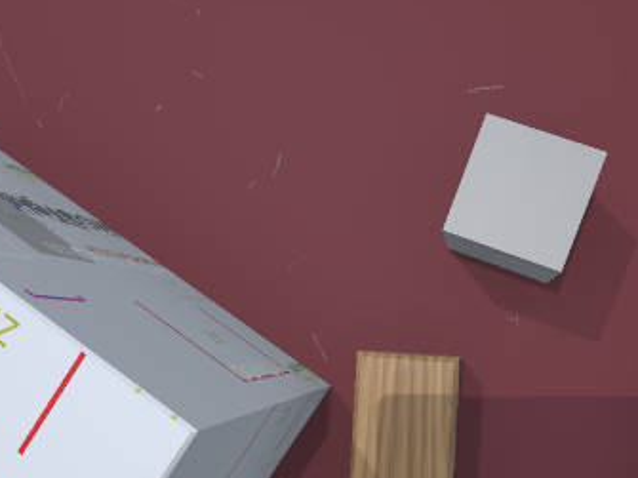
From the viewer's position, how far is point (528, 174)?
15.9 centimetres

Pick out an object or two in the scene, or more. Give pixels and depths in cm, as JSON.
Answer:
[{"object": "block", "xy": [402, 438], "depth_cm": 17.2}]

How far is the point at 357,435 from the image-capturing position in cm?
17.5

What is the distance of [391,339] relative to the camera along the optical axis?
0.195m

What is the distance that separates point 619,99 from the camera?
189 mm

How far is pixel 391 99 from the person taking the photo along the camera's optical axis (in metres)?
0.209

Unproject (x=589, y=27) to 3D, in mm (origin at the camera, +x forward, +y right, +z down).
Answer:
(195, 88, -68)

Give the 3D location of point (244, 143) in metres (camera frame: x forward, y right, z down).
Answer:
(0.220, -0.025, -0.032)

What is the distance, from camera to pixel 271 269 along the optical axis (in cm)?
21.0

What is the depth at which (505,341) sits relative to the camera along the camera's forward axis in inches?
7.30

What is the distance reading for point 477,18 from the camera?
0.205 metres
